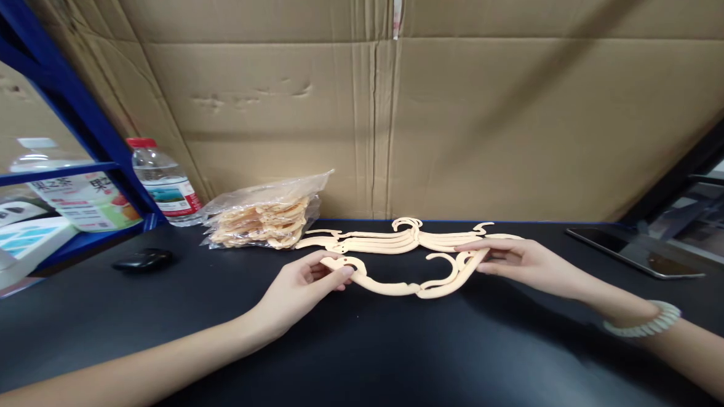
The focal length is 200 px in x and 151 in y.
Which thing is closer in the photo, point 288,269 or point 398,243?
point 288,269

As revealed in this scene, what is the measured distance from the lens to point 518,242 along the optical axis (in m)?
0.223

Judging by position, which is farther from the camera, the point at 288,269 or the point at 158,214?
the point at 158,214

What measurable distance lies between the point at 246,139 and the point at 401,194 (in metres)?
0.359

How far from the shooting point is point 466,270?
24.5cm

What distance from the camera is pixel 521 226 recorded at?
0.450 m

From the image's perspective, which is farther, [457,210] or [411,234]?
[457,210]

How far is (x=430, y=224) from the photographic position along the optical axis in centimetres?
43.8

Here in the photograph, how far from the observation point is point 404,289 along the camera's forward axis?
0.755 ft

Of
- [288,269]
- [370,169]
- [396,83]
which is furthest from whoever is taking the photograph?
[370,169]

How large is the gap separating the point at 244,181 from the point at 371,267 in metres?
0.380

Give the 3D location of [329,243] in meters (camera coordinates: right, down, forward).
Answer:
(-0.058, 0.100, 0.364)

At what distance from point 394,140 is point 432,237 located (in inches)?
10.36

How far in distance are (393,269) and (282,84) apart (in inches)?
18.54

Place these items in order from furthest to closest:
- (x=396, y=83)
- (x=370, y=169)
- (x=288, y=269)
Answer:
1. (x=370, y=169)
2. (x=396, y=83)
3. (x=288, y=269)

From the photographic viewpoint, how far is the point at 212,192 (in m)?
0.482

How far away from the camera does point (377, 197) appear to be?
459mm

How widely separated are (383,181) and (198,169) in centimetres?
41.2

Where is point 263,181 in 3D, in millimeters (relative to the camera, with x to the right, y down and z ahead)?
(-224, -64, 467)

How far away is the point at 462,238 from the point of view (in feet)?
1.240

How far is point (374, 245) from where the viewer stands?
1.162 feet

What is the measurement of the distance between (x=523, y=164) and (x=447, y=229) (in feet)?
0.763

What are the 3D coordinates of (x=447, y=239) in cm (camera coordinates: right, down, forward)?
(17.0, 9.5, 37.2)
